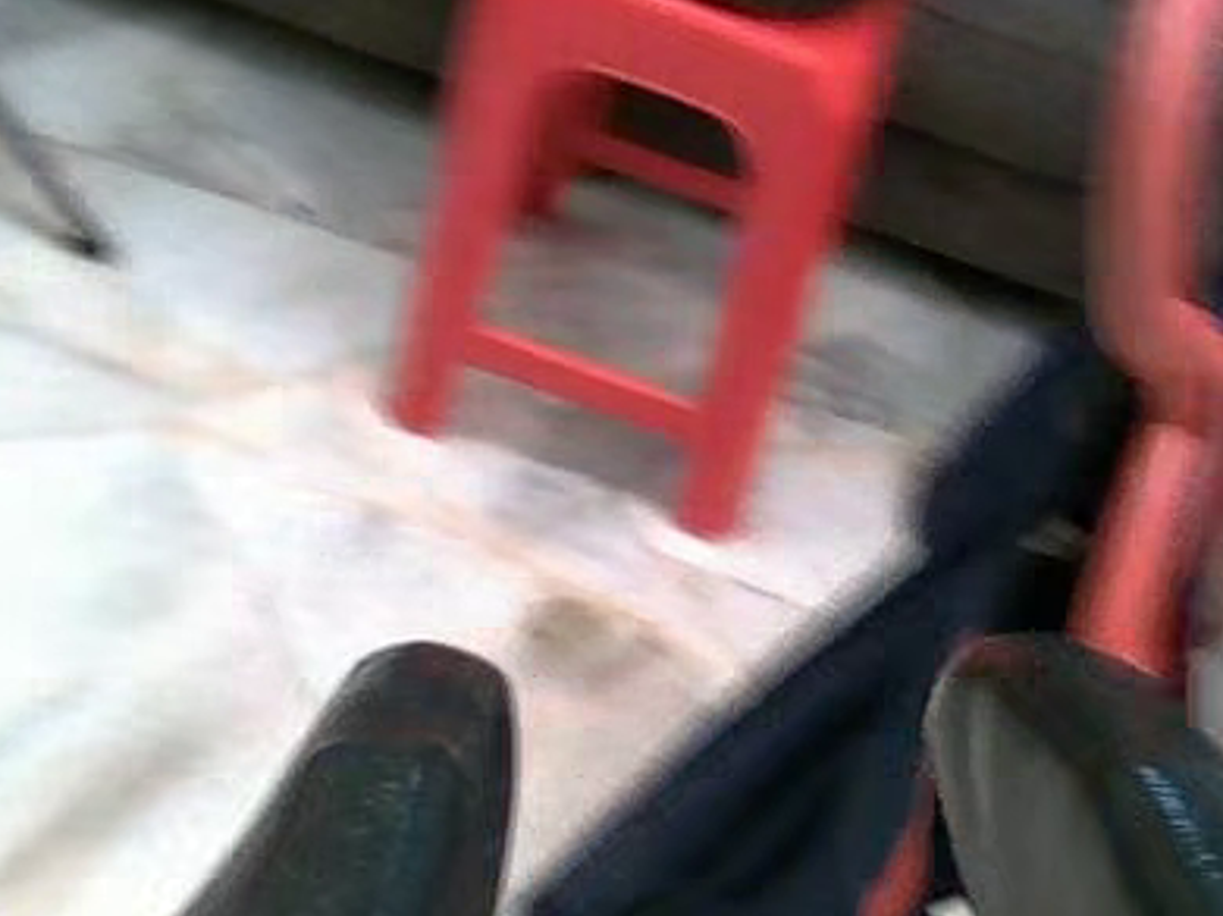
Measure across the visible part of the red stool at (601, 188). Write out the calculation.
Actual size: about 28.4 cm
Endpoints: (447, 133), (813, 265)
Size in pixels = sqrt((813 - 447)^2 + (265 - 133)^2) = 389 px
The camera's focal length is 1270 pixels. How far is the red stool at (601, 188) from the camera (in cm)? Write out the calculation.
Depth = focal length * actual size / size in pixels = 1270 * 28.4 / 389 = 92.7 cm
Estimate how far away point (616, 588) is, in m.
1.069
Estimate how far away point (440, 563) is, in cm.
104.1
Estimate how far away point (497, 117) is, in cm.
90.2
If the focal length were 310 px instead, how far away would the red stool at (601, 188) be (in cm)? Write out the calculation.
Depth = focal length * actual size / size in pixels = 310 * 28.4 / 389 = 22.6 cm
